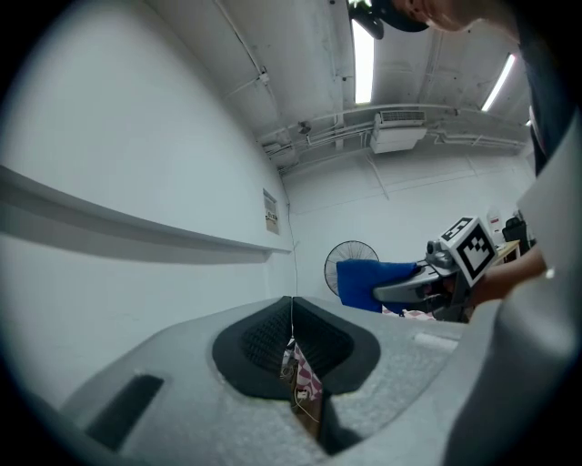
Between the cloth located at column 370, row 284 and point column 249, row 278, the one closer to the camera is the cloth located at column 370, row 284.
In this image, the depth of point column 375, row 215 is roughly 2.04 metres.
Point column 237, row 127 is at a depth of 1.25 metres.
